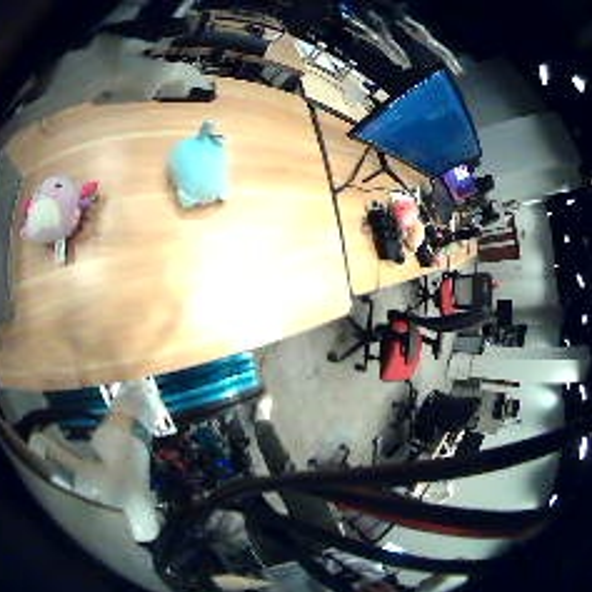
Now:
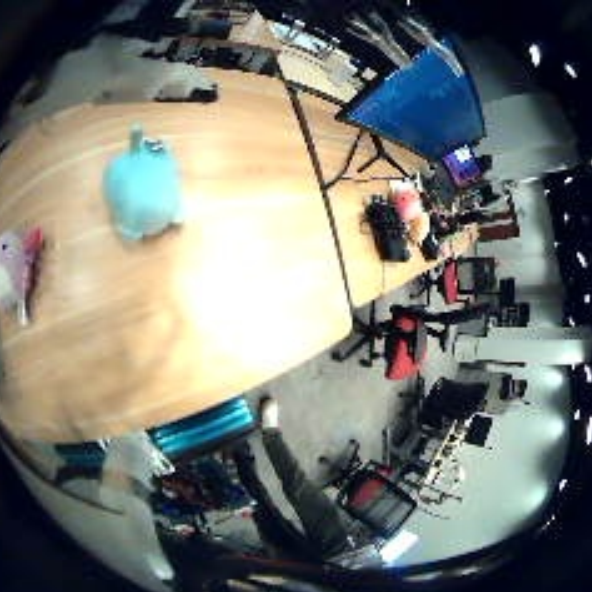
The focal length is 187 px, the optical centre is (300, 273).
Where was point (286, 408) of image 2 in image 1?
[280, 404]
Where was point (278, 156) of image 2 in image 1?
[300, 162]
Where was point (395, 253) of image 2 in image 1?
[391, 252]
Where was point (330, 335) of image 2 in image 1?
[329, 310]
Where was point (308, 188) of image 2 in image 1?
[322, 191]
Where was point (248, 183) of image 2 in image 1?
[275, 180]
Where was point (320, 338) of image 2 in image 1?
[320, 312]
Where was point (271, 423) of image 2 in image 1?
[264, 415]
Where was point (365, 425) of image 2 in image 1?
[357, 432]
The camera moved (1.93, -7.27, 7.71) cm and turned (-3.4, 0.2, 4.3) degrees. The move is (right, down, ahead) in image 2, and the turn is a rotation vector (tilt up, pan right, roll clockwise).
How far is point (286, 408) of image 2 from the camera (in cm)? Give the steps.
In image 1: (280, 404)
Lens distortion: too large to triangulate
Depth by eye ≈ 106.7 cm
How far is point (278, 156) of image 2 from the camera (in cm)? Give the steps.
In image 1: (300, 162)
Lens distortion: too large to triangulate
Depth by eye ≈ 36.4 cm
